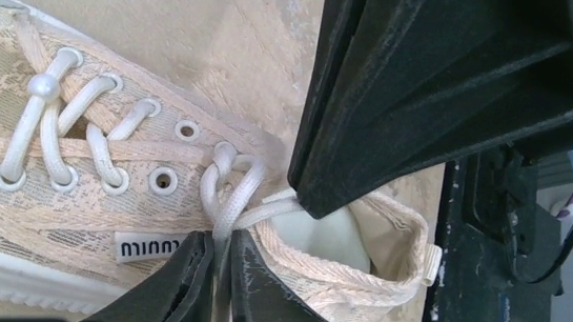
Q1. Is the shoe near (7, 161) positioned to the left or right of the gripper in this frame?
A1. Left!

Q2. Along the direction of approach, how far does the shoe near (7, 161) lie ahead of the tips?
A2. 1 centimetre forward.

